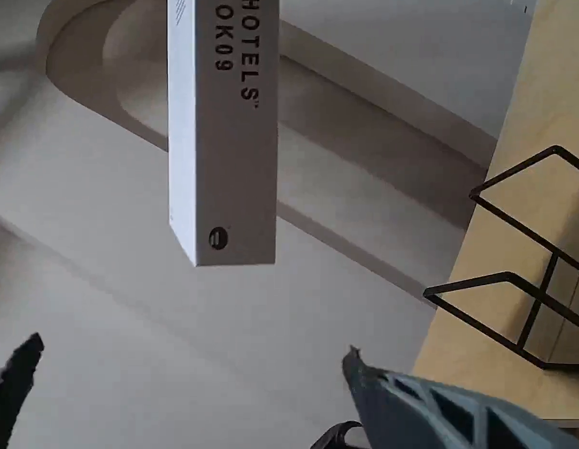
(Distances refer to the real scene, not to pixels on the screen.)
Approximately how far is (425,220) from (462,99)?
1.687 feet

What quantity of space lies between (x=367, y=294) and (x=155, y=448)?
0.851 meters

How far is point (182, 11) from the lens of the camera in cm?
25.9

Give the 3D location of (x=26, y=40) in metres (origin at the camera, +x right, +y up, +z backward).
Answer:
(-0.966, 0.708, -1.586)

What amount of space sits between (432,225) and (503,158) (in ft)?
3.924

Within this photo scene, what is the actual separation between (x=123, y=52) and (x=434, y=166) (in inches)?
55.14

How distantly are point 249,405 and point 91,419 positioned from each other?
0.523 m

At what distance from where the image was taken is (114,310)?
1.512m

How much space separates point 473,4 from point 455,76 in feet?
1.649

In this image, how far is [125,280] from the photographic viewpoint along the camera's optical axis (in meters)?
1.384

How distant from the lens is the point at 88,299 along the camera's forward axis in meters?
1.499

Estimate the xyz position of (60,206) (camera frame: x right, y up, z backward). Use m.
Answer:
(-0.728, 0.062, -1.406)

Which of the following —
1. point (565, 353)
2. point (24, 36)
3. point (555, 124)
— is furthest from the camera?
point (24, 36)

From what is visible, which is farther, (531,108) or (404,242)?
(404,242)

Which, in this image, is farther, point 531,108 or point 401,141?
point 401,141

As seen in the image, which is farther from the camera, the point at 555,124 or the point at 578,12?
the point at 578,12

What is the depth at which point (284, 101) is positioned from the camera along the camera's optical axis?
199.6 centimetres

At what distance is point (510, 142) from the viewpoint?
80.1 cm

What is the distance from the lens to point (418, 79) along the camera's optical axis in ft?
6.418

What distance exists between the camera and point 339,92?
2.079 metres

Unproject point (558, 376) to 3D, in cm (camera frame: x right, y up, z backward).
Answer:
(23.8, -13.1, -41.4)

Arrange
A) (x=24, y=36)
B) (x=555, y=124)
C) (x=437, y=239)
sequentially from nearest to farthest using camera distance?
(x=555, y=124) → (x=24, y=36) → (x=437, y=239)

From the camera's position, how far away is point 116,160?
1513 mm
